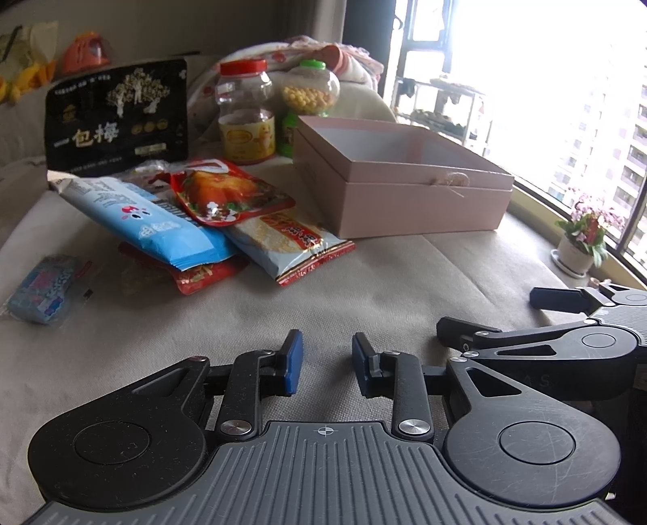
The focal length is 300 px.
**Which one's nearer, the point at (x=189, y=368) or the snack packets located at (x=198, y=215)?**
point at (x=189, y=368)

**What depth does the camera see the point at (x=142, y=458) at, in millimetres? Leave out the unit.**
44

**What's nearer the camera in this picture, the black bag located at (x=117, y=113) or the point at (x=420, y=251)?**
point at (x=420, y=251)

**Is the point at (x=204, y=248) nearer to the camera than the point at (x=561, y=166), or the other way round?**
point at (x=204, y=248)

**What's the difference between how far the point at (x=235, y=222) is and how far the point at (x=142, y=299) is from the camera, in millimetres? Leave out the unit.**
39

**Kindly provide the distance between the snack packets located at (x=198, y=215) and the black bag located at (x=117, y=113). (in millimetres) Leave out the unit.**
289

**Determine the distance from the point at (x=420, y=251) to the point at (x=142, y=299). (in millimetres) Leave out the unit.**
225

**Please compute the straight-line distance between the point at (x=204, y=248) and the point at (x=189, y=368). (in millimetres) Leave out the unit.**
111

